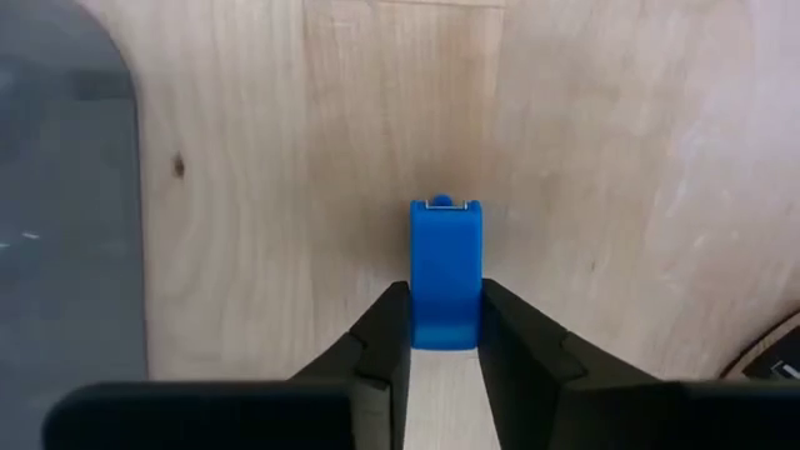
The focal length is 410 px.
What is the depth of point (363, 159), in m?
0.107
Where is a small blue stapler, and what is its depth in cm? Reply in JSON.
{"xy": [445, 271], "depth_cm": 9.7}
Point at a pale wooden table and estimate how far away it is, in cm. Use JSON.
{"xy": [324, 125], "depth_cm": 10.3}
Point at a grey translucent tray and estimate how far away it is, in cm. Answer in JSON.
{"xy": [63, 214], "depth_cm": 11.0}
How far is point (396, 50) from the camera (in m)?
0.098
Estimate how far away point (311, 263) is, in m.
0.116
